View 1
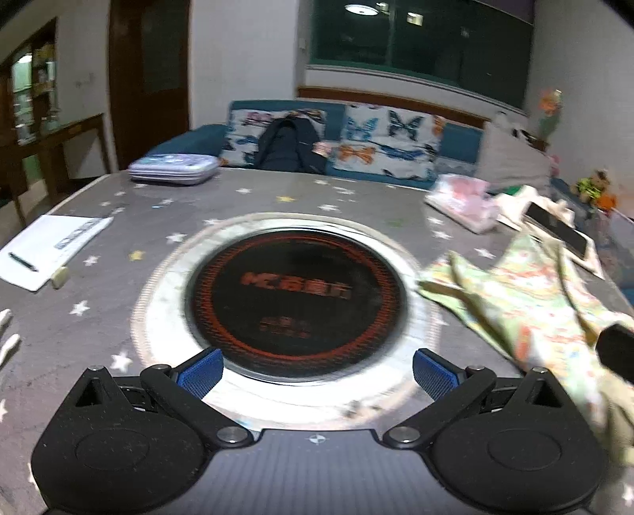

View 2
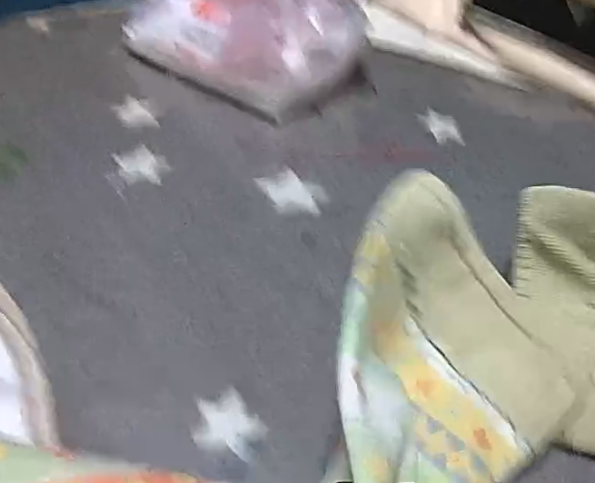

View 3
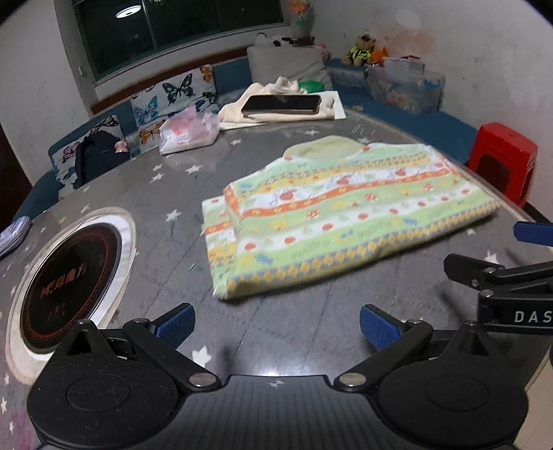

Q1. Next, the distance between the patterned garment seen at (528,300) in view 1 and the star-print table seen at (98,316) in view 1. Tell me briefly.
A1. Approximately 0.46 m.

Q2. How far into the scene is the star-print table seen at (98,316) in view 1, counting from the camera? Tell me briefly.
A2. About 0.24 m from the camera.

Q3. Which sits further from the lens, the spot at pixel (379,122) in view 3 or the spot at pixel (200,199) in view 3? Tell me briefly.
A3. The spot at pixel (379,122) in view 3 is more distant.

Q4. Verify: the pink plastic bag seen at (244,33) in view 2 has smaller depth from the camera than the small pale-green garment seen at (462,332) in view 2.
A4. No.

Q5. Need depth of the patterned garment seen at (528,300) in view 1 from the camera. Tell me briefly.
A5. Maybe 0.27 m.

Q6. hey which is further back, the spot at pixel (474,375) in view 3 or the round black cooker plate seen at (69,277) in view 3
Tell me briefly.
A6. The round black cooker plate seen at (69,277) in view 3 sits farther back.

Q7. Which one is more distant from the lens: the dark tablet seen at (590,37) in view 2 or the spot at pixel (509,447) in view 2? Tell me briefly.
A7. The dark tablet seen at (590,37) in view 2 is the more distant one.

